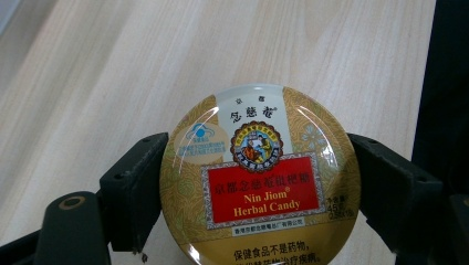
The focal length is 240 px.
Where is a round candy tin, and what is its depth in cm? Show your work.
Position in the image: (259, 181)
Edge pixels: (160, 174), (358, 174)
Size in the image = 358 - 160 = 198 px
True size ≈ 6.6 cm
Distance = focal length × true size / size in the image = 240 × 6.6 / 198 = 8.0 cm
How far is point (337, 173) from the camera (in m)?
0.080
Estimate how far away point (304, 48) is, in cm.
14.1
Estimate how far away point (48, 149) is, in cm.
12.5
